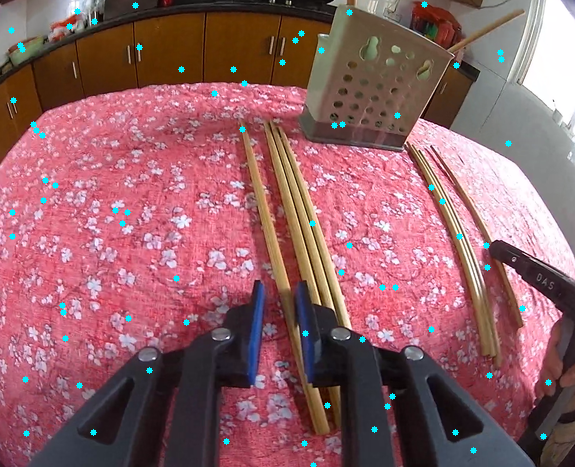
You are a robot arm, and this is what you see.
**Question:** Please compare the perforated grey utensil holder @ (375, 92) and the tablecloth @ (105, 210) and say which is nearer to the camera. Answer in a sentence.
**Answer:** The tablecloth is closest.

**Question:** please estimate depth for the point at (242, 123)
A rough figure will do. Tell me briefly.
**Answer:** Maybe 9 inches.

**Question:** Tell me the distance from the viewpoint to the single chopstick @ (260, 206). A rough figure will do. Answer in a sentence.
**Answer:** It's about 6 inches away.

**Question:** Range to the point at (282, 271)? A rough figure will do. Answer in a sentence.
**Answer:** I'd say 5 inches.

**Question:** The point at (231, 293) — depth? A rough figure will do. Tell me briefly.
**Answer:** Somewhere near 5 inches.

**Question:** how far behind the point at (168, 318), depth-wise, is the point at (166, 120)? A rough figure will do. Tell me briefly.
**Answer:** About 4 inches.

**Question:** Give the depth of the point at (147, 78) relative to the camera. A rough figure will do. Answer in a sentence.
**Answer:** The camera is 37 inches from the point at (147, 78).

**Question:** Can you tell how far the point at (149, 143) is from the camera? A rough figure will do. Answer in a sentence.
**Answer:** I'd say 8 inches.

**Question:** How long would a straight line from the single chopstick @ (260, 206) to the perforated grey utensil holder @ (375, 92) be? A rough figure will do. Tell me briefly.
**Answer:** Estimated: 6 inches.

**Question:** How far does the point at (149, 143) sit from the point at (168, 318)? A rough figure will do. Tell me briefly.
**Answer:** Somewhere around 7 inches.

